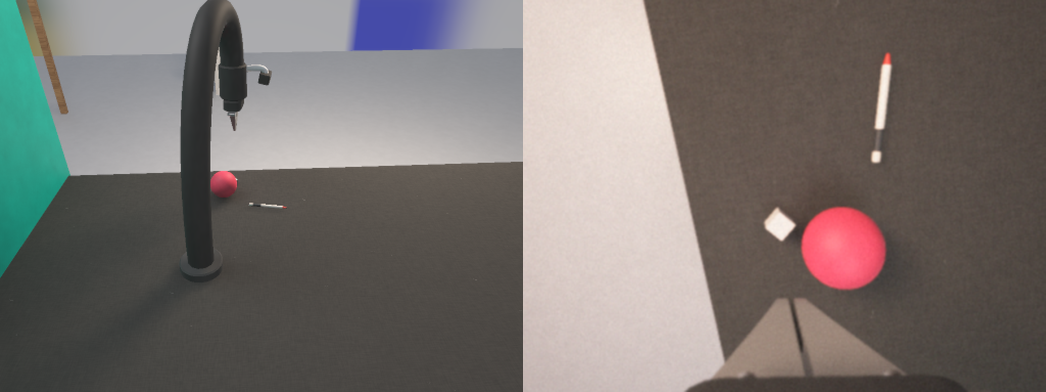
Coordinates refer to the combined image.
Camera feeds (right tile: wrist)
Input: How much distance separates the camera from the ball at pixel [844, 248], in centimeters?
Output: 23.3 cm
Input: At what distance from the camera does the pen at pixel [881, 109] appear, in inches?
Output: 10.8 in
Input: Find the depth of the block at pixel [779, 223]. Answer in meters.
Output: 0.272 m
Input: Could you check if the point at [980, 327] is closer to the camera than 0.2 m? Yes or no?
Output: no
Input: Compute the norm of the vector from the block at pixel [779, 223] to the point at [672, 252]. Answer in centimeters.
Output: 89.3 cm
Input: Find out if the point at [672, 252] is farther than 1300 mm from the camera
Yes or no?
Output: no
